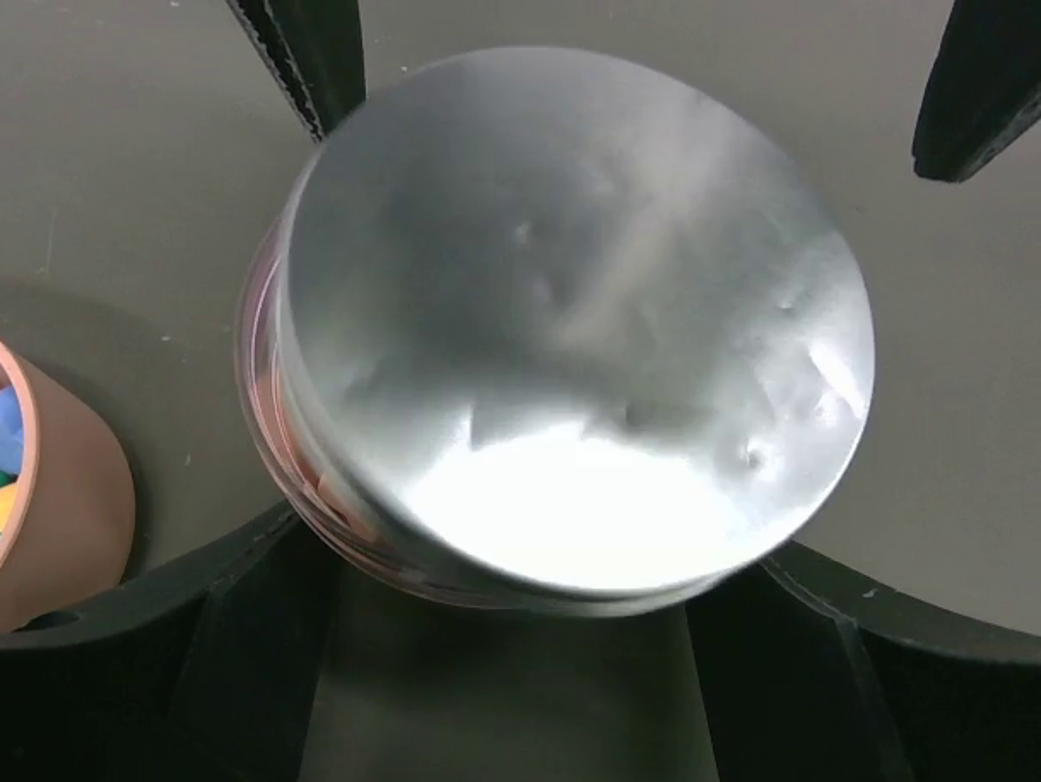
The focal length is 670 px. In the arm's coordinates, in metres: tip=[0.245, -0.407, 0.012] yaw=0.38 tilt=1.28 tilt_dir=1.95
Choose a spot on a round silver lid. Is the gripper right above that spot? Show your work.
Round silver lid: at (575, 337)
Going straight down, the gripper lands at: (507, 497)
Offset right in the picture ≈ 0.010 m
Offset up in the picture ≈ -0.001 m
Picture right, in the arm's axes = (cos(yaw), sin(yaw)) = (cos(0.38), sin(0.38)) = (0.929, 0.371)
Picture up, in the arm's axes = (-sin(yaw), cos(yaw)) = (-0.371, 0.929)
Move = offset right × picture right + offset up × picture up = 0.010 × (0.929, 0.371) + (-0.001) × (-0.371, 0.929) = (0.010, 0.003) m
Target = tip + move = (0.245, -0.407) + (0.010, 0.003) = (0.255, -0.404) m
Length of the move = √(0.010² + 0.003²) = 0.010 m
Lined up (within 0.02 m)? 0.010 < 0.02, so yes
